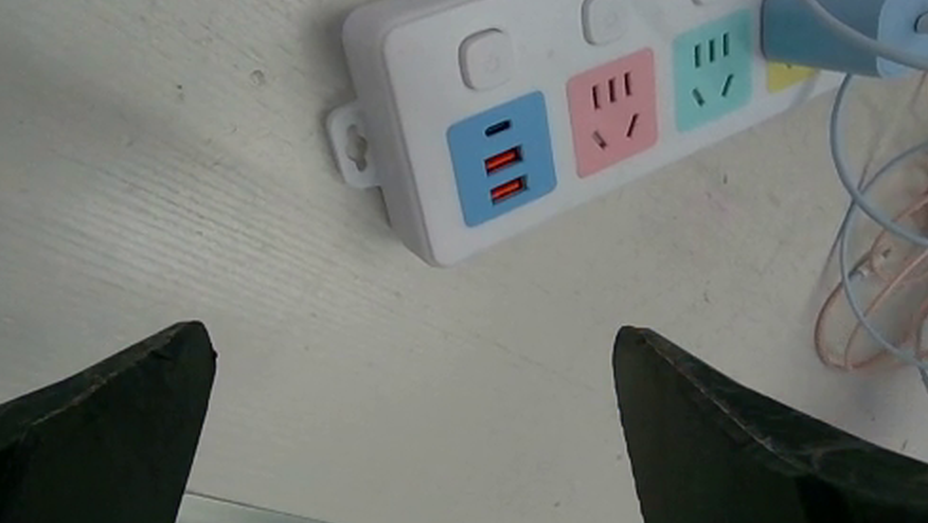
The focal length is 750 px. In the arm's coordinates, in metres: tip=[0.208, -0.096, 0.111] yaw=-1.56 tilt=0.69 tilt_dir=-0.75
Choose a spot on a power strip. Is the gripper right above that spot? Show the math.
Power strip: at (529, 82)
Going straight down, the gripper lands at: (264, 204)
Error right in the image ~ 0.071 m
Error up in the image ~ 0.035 m
Image right, in the arm's axes = (cos(yaw), sin(yaw)) = (cos(-1.56), sin(-1.56)) = (0.011, -1.000)
Image up, in the arm's axes = (-sin(yaw), cos(yaw)) = (1.000, 0.011)
Move = error right * image right + error up * image up = 0.071 * (0.011, -1.000) + 0.035 * (1.000, 0.011) = (0.036, -0.071) m
New position = tip + move = (0.208, -0.096) + (0.036, -0.071) = (0.244, -0.167) m
Length of the move = sqrt(0.036**2 + (-0.071)**2) = 0.080 m
Lined up (within 0.02 m)? 0.080 >= 0.02, so no
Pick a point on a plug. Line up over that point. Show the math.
Plug: at (881, 0)
Going straight down, the gripper lands at: (264, 204)
Error right in the image ~ 0.163 m
Error up in the image ~ 0.058 m
Image right, in the arm's axes = (cos(yaw), sin(yaw)) = (cos(-1.56), sin(-1.56)) = (0.011, -1.000)
Image up, in the arm's axes = (-sin(yaw), cos(yaw)) = (1.000, 0.011)
Move = error right * image right + error up * image up = 0.163 * (0.011, -1.000) + 0.058 * (1.000, 0.011) = (0.060, -0.162) m
New position = tip + move = (0.208, -0.096) + (0.060, -0.162) = (0.268, -0.258) m
Length of the move = sqrt(0.060**2 + (-0.162)**2) = 0.173 m
Lined up to begin with (within 0.02 m)? 0.173 >= 0.02, so no
